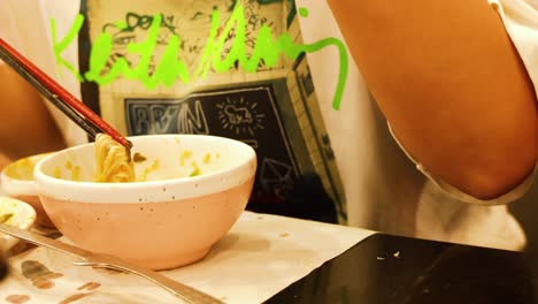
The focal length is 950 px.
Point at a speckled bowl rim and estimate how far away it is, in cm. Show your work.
Pixel: (151, 185)
Endpoints: (38, 188), (254, 169)
Span in pixels = √((254 - 38)² + (188 - 169)²) = 217 px
Actual span ≈ 14.4 cm
Distance from the camera = focal length · actual span / span in pixels = 950 · 14.4 / 217 = 63.0 cm
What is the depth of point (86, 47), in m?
0.935
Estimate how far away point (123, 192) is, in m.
0.620
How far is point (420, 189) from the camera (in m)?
0.809
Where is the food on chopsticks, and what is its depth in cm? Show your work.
Pixel: (113, 161)
Endpoints: (99, 134), (123, 182)
Span in pixels = √((123 - 99)² + (182 - 134)²) = 54 px
Actual span ≈ 3.9 cm
Distance from the camera = focal length · actual span / span in pixels = 950 · 3.9 / 54 = 68.6 cm
